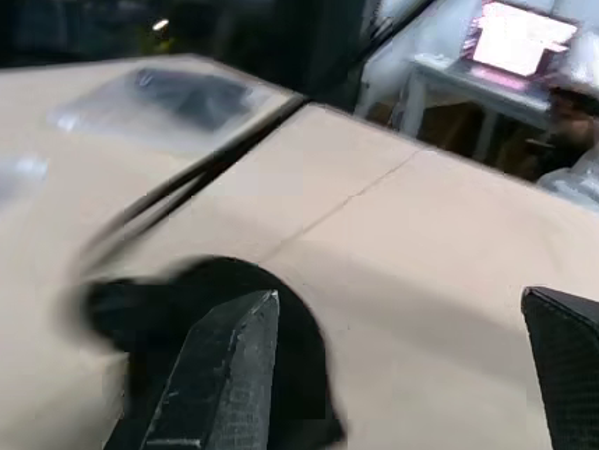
From the lens, the spot at (250, 359) is about 8.0cm away.
Taking depth into account, the spot at (328, 418) and the spot at (250, 359) are 16.9cm apart.
Relative to the camera, the spot at (240, 106) sits at a depth of 73.0cm.
The image puts the spot at (232, 326) at a depth of 7.9cm.
Of the two, the spot at (138, 90) and the spot at (328, 418), the one nearest the camera is the spot at (328, 418).
Looking through the camera, the spot at (393, 167) is about 67.6cm away.
